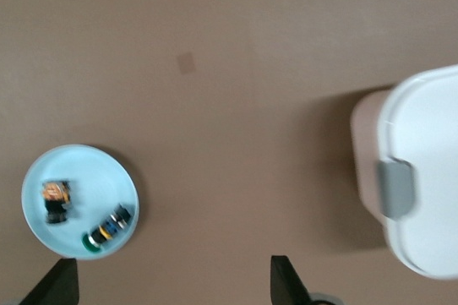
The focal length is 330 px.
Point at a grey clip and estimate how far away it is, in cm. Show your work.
Position in the image: (395, 174)
Edge pixels: (394, 160), (399, 218)
Size in the image = √((399 − 394)² + (218 − 160)²) = 58 px
Real size ≈ 6.5 cm
Depth = focal length × real size ÷ size in the image = 330 × 6.5 ÷ 58 = 37.0 cm
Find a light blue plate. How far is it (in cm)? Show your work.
Position in the image: (101, 183)
Edge pixels: (37, 159), (123, 245)
Size in the image = √((123 − 37)² + (245 − 159)²) = 122 px
Real size ≈ 18.9 cm
Depth = focal length × real size ÷ size in the image = 330 × 18.9 ÷ 122 = 51.1 cm
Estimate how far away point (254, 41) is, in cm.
48.5
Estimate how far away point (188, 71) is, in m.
0.494
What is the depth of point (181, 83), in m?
0.497
